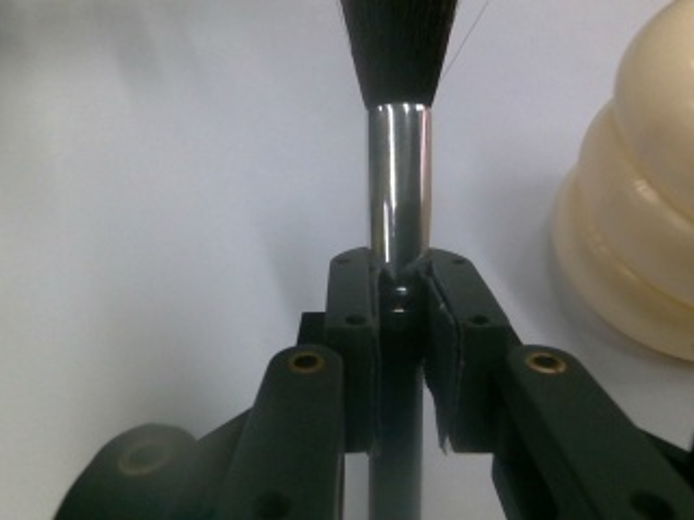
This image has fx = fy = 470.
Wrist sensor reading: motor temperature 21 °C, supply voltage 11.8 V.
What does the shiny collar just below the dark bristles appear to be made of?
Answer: It appears to be made of polished metal.
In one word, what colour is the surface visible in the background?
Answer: White
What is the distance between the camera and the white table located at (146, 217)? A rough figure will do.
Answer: About 23 cm.
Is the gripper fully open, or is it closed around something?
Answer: The gripper is closed around the handle of a brush.
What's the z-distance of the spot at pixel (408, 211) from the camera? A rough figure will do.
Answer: About 9 cm.
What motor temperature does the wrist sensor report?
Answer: The wrist sensor reports a motor temperature of 21 °C.
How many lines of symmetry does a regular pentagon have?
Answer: A regular pentagon has five lines of symmetry.
